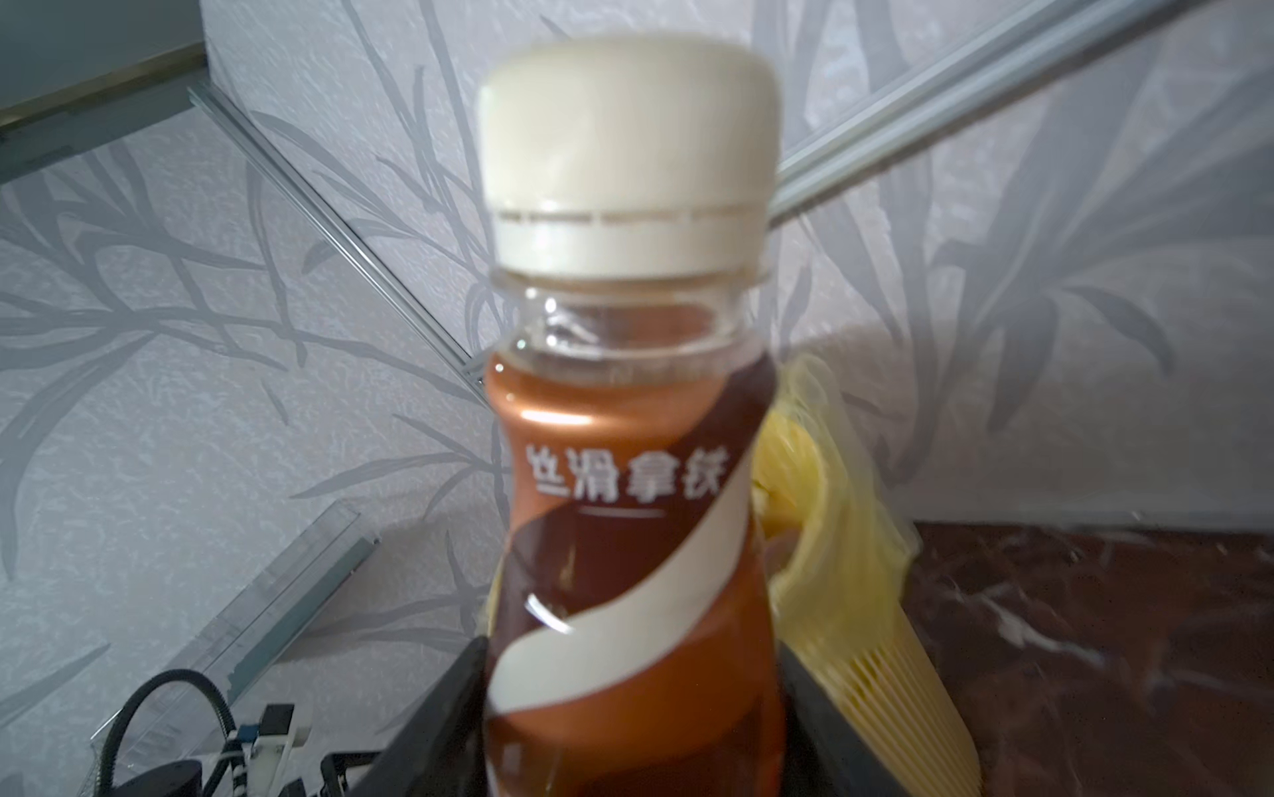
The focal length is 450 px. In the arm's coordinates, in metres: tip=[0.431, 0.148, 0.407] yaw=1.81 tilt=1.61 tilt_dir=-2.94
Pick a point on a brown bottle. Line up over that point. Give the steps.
Brown bottle: pixel (630, 131)
Spot straight below the gripper: below the image
Offset right in the image ~ 0.055 m
Offset up in the image ~ -0.015 m, ignoring height (the point only appears above the landing spot because of the viewpoint)
Image right, in the arm's axes = (cos(yaw), sin(yaw)) = (cos(1.81), sin(1.81)) = (-0.237, 0.972)
Image up, in the arm's axes = (-sin(yaw), cos(yaw)) = (-0.972, -0.237)
Move = offset right * image right + offset up * image up = 0.055 * (-0.237, 0.972) + (-0.015) * (-0.972, -0.237) = (0.002, 0.057) m
New position = tip + move = (0.431, 0.148) + (0.002, 0.057) = (0.433, 0.205) m
Length of the move = sqrt(0.002**2 + 0.057**2) = 0.057 m
Lined up before the move (within 0.02 m)? 0.057 >= 0.02, so no
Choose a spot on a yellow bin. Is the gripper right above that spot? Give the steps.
Yellow bin: pixel (843, 623)
Spot straight below the gripper: below the image
Offset right in the image ~ 0.030 m
Offset up in the image ~ 0.087 m
Image right, in the arm's axes = (cos(yaw), sin(yaw)) = (cos(1.81), sin(1.81)) = (-0.237, 0.972)
Image up, in the arm's axes = (-sin(yaw), cos(yaw)) = (-0.972, -0.237)
Move = offset right * image right + offset up * image up = 0.030 * (-0.237, 0.972) + 0.087 * (-0.972, -0.237) = (-0.092, 0.009) m
New position = tip + move = (0.431, 0.148) + (-0.092, 0.009) = (0.339, 0.157) m
Length of the move = sqrt((-0.092)**2 + 0.009**2) = 0.092 m
Lined up (within 0.02 m)? 0.092 >= 0.02, so no
